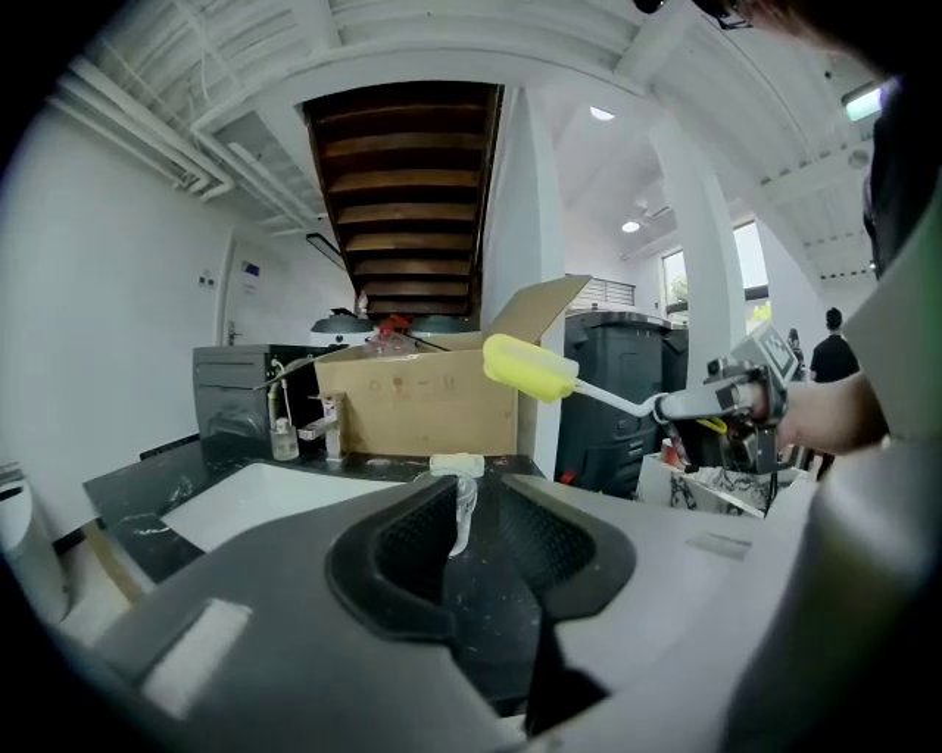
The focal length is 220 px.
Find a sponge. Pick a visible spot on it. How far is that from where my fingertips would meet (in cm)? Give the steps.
Where the fingertips would meet: at (488, 473), depth ~ 11.0 cm
Sponge: at (537, 372), depth ~ 18.0 cm
Ahead = object depth - fingertip depth = 18.0 - 11.0 = 7.0 cm
Right of the fingertips ~ 4.5 cm
Down from the fingertips ~ -5.3 cm
Total distance = sqrt(ahead**2 + right**2 + down**2) = sqrt(7.0**2 + 4.5**2 + (-5.3)**2) = 9.9 cm
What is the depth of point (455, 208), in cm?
152.7
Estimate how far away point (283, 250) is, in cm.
213.0
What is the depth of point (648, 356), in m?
0.88
